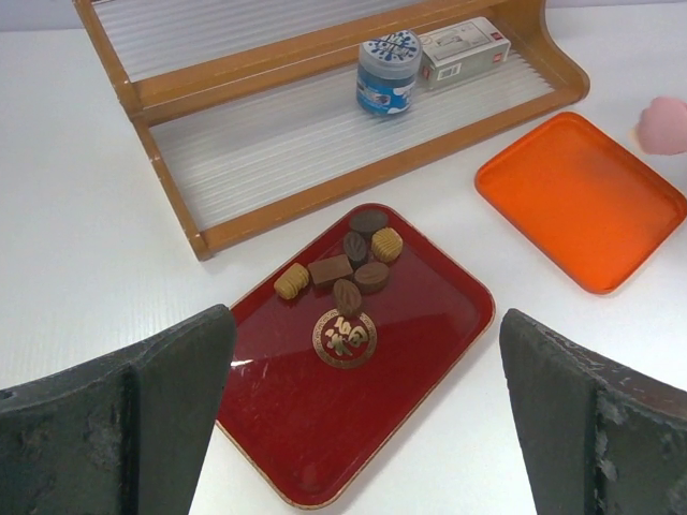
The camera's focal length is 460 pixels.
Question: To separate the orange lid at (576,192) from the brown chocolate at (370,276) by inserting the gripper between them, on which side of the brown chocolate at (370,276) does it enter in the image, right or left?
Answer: Right

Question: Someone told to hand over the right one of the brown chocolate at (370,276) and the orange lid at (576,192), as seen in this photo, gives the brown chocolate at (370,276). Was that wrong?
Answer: Yes

